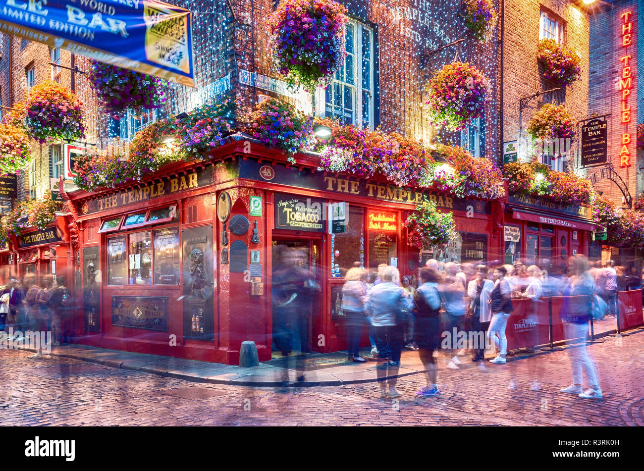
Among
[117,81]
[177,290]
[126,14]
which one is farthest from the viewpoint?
[177,290]

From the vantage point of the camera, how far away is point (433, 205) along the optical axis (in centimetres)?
1400

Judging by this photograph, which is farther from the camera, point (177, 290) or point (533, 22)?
point (533, 22)

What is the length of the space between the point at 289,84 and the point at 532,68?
11812mm

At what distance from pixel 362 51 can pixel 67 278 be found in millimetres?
11544

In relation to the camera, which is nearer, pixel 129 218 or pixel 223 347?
pixel 223 347

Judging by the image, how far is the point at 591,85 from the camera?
24.2 meters

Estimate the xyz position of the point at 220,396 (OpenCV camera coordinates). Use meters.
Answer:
(-1.52, 2.40, 7.64)

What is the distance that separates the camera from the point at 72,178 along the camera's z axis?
1376 cm

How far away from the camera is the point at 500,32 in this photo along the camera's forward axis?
57.1 feet

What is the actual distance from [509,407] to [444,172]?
8442mm

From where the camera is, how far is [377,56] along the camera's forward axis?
44.2 ft

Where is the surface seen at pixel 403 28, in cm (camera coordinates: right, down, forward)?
(227, -574, 1423)

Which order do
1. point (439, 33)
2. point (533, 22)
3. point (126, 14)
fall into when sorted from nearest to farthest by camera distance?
point (126, 14)
point (439, 33)
point (533, 22)

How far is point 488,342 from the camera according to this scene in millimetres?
10945

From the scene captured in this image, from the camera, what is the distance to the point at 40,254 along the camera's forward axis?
1864cm

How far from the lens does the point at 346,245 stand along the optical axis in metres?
12.4

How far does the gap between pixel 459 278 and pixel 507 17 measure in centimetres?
1216

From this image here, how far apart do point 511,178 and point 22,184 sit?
18.3m

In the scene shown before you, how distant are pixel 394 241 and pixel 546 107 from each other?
856 cm

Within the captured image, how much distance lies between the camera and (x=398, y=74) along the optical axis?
1396 cm

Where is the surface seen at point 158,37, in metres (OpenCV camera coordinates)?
(-2.02, -2.45, 6.34)
